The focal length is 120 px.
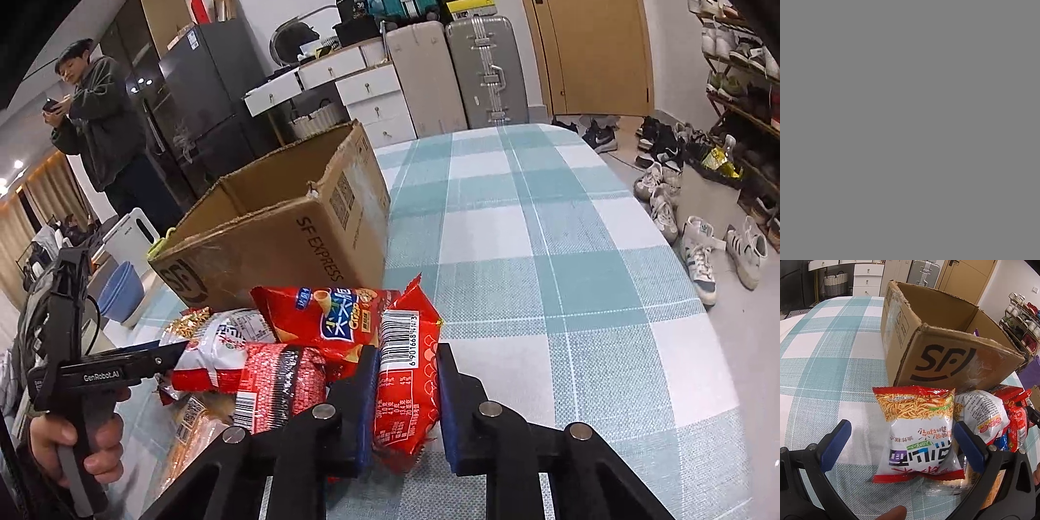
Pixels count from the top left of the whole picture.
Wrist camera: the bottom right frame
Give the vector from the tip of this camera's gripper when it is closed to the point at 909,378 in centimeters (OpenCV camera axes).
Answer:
(0.8, -4.2, 0.6)

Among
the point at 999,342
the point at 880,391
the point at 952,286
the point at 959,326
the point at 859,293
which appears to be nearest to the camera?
the point at 880,391

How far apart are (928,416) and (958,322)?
0.960ft

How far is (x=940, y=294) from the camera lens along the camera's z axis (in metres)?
0.21

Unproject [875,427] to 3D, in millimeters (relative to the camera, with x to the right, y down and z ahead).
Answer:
(-47, 53, 163)

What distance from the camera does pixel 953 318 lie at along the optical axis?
0.28 meters

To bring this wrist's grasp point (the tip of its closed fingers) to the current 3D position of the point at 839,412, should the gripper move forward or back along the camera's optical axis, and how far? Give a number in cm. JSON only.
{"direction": "forward", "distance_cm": 2.7}

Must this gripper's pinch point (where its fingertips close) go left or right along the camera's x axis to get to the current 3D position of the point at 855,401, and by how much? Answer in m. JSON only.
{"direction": "left", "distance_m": 0.073}

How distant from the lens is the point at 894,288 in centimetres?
13.2

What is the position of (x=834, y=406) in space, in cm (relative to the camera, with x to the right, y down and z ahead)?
(-11.3, 2.6, 15.9)

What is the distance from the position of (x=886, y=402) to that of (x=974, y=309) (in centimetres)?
32.7

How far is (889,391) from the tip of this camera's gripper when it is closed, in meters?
0.03

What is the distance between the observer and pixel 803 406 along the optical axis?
5.61 inches

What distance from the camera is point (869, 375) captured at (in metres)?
0.20

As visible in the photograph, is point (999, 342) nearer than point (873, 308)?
Yes

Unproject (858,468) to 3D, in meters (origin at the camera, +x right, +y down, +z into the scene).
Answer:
(-0.065, 0.104, 0.126)

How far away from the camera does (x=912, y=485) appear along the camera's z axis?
0.13 meters

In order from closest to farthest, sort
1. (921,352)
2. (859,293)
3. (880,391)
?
1. (921,352)
2. (880,391)
3. (859,293)

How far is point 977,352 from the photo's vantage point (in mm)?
111

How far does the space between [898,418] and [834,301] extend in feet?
1.78

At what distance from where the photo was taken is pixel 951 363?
123mm

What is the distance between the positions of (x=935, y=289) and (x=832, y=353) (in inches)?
10.27

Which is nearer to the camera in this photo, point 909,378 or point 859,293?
point 909,378

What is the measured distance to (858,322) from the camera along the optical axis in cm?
28.1

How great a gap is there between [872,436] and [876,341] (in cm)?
19.9

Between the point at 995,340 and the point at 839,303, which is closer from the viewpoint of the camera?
the point at 995,340

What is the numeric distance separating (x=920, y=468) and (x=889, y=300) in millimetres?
238
